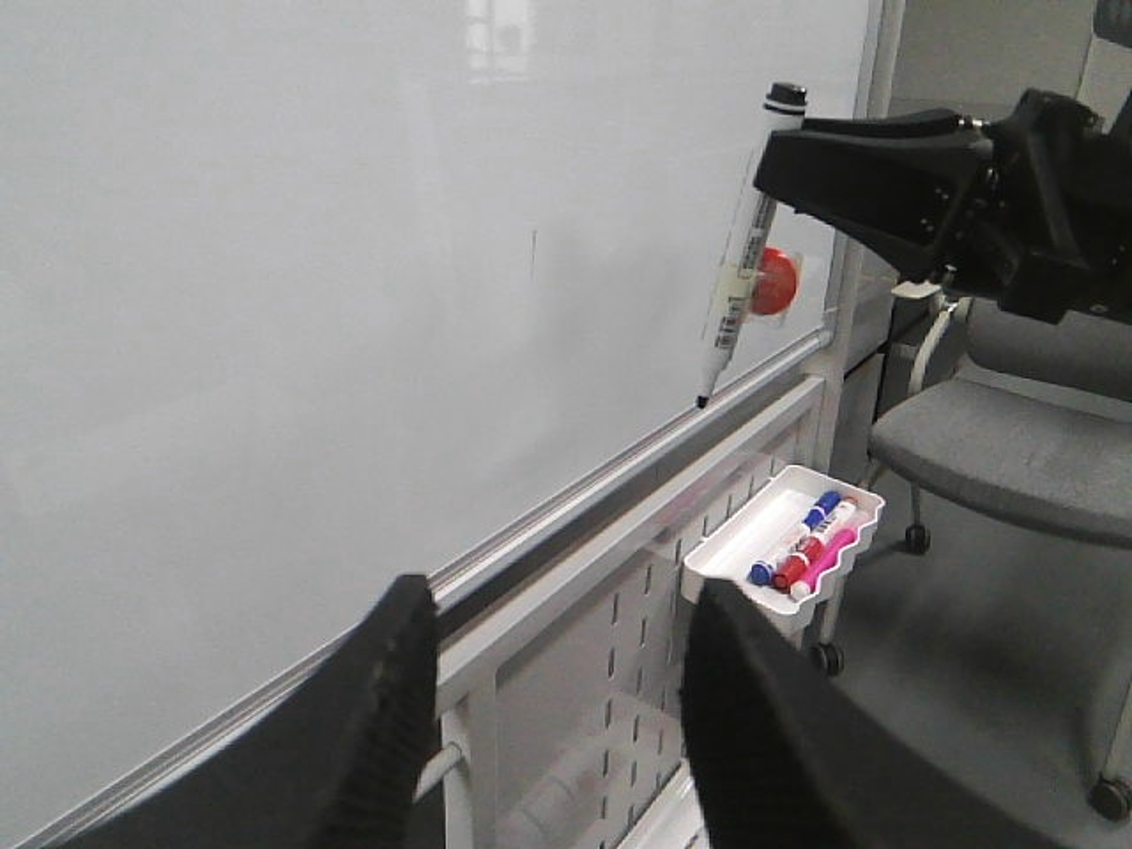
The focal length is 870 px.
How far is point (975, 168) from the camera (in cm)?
29.6
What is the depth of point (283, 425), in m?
0.291
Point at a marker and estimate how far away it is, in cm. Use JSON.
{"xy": [784, 105], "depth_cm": 31.1}
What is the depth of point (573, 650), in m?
0.517
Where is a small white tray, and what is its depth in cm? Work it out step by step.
Location: (749, 535)
Edges: (738, 513), (836, 587)
Size in the image = √((836 − 738)² + (587 − 513)²) = 123 px
True size ≈ 9.2 cm
Distance from the camera = focal length × true size ÷ size in the image = 870 × 9.2 ÷ 123 = 65.1 cm
